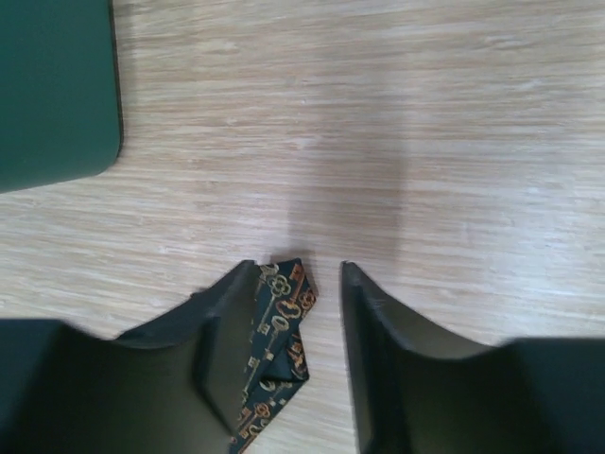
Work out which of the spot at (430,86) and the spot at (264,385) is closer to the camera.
The spot at (430,86)
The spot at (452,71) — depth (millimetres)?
151 millimetres
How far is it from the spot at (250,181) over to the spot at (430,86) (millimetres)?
95 millimetres
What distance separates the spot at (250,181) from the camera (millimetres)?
190 millimetres
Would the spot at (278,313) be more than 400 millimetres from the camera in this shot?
Nope
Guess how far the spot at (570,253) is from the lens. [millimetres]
152 millimetres
